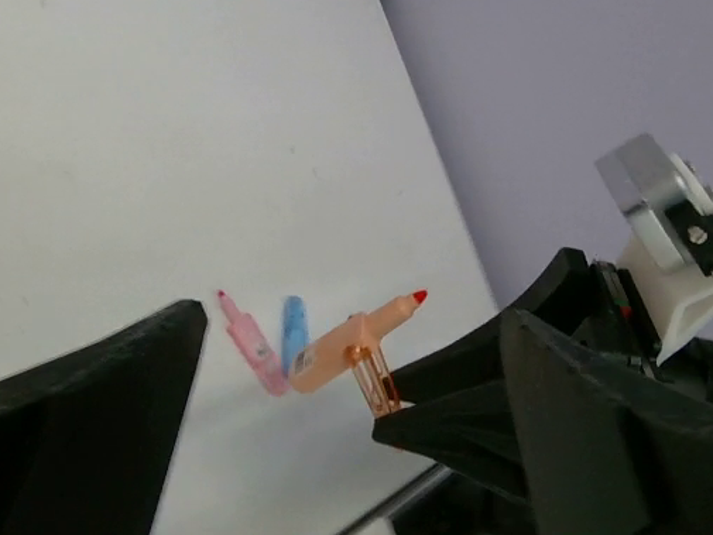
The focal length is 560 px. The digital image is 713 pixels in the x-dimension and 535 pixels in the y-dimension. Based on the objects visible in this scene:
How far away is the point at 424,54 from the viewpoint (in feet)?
2.91

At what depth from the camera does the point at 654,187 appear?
0.631 ft

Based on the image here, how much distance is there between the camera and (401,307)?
23.7 centimetres

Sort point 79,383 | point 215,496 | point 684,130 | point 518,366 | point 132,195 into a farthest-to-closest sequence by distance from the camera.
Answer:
point 684,130 > point 132,195 > point 215,496 > point 518,366 > point 79,383

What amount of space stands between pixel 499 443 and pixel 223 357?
0.32m

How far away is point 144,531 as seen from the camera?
4.65 inches

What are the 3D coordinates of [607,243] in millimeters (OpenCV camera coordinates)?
(341, -33, 740)

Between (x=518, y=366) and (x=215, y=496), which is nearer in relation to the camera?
(x=518, y=366)

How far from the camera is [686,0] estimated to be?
630mm

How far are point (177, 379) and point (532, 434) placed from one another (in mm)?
83

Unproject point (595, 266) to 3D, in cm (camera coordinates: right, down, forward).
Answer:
(10.6, -0.1, 24.2)

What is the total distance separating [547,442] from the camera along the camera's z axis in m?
0.11

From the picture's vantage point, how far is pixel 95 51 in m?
0.52

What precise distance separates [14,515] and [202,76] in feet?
1.92

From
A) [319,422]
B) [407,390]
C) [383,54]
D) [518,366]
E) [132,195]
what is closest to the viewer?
[518,366]

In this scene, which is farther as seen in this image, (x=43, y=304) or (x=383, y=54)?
(x=383, y=54)

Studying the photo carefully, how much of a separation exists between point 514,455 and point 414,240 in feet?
1.69

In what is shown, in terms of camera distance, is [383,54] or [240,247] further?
[383,54]

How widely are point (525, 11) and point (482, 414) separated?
2.292 ft

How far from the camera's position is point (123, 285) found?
0.47 m

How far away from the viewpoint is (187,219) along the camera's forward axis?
53.0 centimetres

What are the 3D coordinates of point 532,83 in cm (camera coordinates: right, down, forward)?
(25.1, -26.1, 77.4)

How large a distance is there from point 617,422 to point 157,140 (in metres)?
0.53
